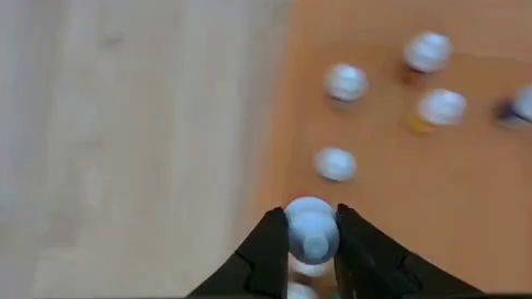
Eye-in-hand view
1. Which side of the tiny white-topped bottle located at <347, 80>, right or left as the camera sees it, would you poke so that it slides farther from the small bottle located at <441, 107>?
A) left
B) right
B)
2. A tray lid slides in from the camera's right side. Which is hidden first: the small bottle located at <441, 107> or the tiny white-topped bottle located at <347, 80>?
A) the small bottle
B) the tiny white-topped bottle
A)
